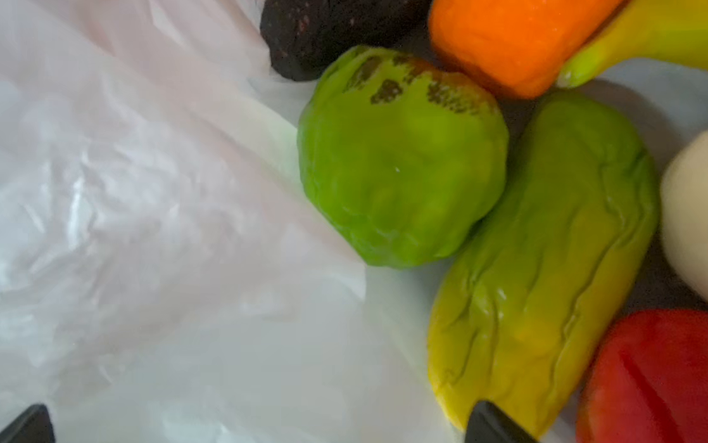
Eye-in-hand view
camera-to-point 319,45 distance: 17.9 centimeters.
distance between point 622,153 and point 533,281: 5.2 centimeters.
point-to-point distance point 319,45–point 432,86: 5.4 centimeters.
